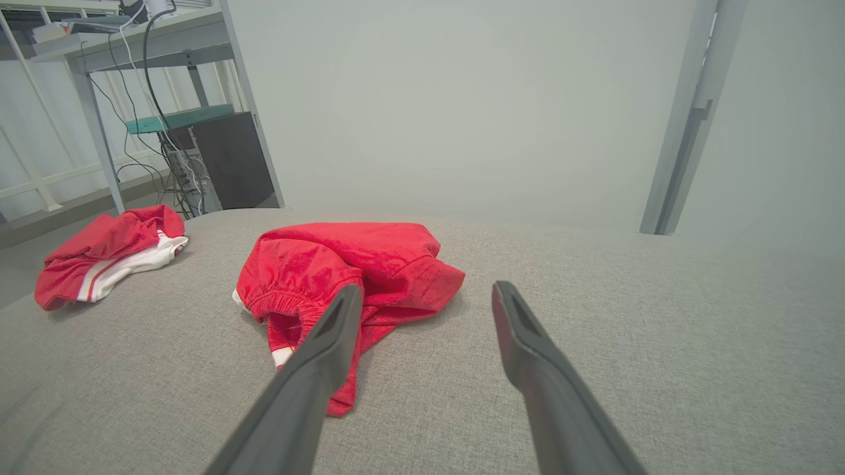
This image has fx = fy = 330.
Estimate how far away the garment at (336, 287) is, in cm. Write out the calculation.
True span ≈ 14.8 cm
Opposite edges: (273, 358), (397, 222)
Span in pixels = √((397 − 273)² + (358 − 222)²) = 184 px
Depth = focal length × true span ÷ span in pixels = 330 × 14.8 ÷ 184 = 26.5 cm
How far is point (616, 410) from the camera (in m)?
0.20
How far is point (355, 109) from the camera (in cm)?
74.4
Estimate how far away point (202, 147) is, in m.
1.37
